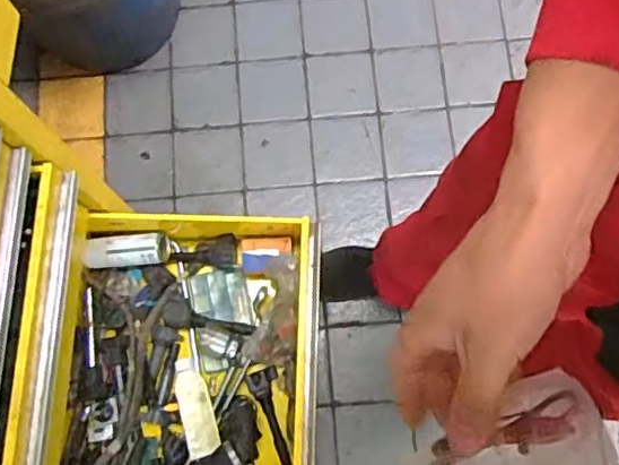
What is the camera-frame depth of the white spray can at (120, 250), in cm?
115.2
